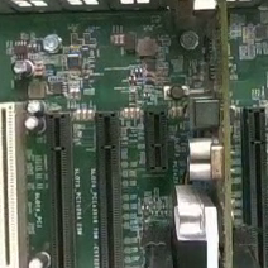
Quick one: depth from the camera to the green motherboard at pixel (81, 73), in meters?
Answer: 0.214 meters.
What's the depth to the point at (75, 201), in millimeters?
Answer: 217 millimeters.
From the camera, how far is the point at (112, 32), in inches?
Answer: 8.4 inches.
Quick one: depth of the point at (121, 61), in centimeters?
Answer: 21.3 centimeters.
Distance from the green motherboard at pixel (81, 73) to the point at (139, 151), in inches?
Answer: 1.6 inches.
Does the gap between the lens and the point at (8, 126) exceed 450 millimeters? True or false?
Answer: False.
